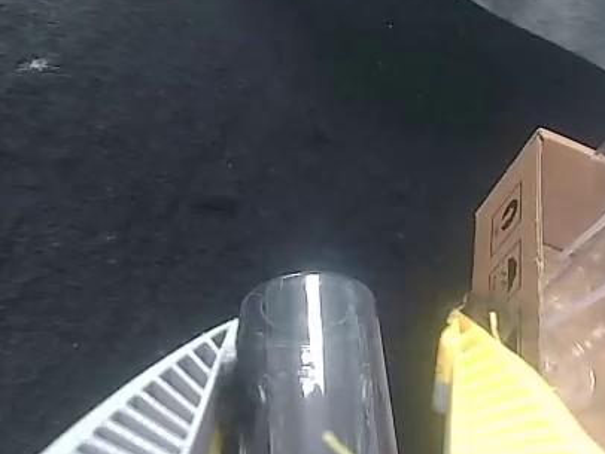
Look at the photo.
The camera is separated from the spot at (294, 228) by 26.8 cm.
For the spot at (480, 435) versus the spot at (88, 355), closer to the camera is the spot at (480, 435).
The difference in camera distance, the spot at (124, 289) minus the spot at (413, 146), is -9.5 cm.
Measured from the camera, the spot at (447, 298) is 27.1 cm away.
